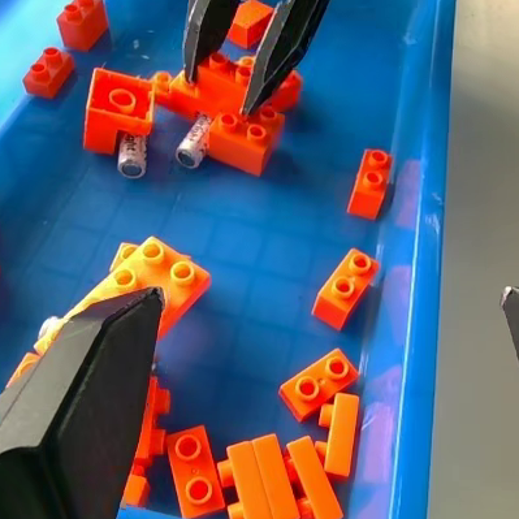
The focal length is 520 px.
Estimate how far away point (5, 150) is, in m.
0.252
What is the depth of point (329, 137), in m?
0.287
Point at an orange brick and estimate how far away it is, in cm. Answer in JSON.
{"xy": [337, 298], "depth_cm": 21.7}
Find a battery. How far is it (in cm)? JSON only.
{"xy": [193, 148], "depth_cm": 25.5}
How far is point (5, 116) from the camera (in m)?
0.260
